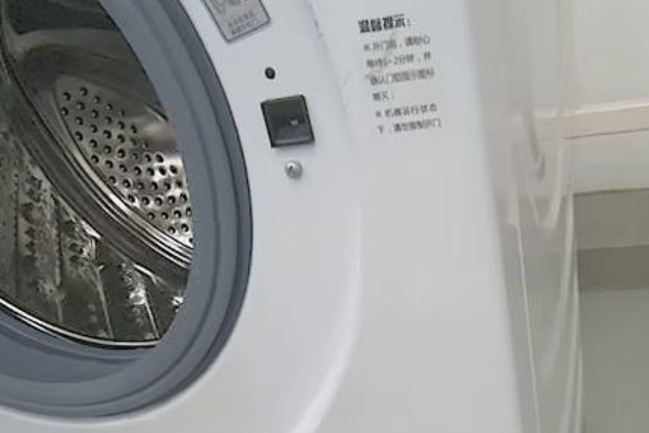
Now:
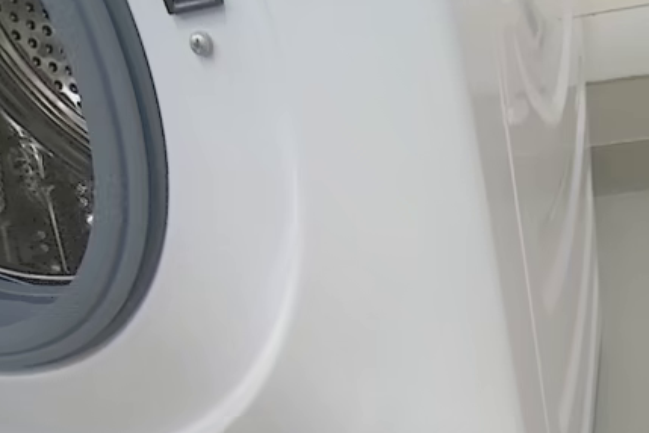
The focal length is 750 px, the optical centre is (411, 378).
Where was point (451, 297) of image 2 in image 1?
[473, 367]
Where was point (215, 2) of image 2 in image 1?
[308, 140]
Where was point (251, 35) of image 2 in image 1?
[335, 166]
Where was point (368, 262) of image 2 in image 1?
[409, 337]
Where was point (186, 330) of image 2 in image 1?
[246, 389]
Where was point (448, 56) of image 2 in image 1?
[483, 189]
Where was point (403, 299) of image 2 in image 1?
[434, 367]
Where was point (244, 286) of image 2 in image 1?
[301, 354]
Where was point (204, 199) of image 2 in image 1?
[278, 283]
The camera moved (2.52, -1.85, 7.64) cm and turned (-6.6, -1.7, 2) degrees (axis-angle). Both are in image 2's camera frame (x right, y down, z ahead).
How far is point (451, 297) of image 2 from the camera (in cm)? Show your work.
Same point in image 1: (473, 367)
Lens distortion: small
Corrected for the turn = (473, 367) rotated by (6.6, 1.7, -2) degrees = (494, 277)
Disparity in x = 494 − 451 = 43 px
Pixels from centre = 494 − 411 = 83 px
Depth = (focal length × move right − pixels from centre × move ahead) ÷ disparity = (750 × 2.52 − 83 × 7.64) ÷ 43 = (1890 − 634.12) ÷ 43 = 1255.88 ÷ 43 = 29.2 cm
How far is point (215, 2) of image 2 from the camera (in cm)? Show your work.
Same point in image 1: (308, 140)
Lens distortion: small
Corrected for the turn = (308, 140) rotated by (6.6, 1.7, -2) degrees = (316, 46)
Disparity in x = 316 − 215 = 101 px
Pixels from centre = 316 − 411 = -95 px
Depth = (focal length × move right − pixels from centre × move ahead) ÷ disparity = (750 × 2.52 − (-95) × 7.64) ÷ 101 = (1890 − (-725.8)) ÷ 101 = 2615.8 ÷ 101 = 25.9 cm
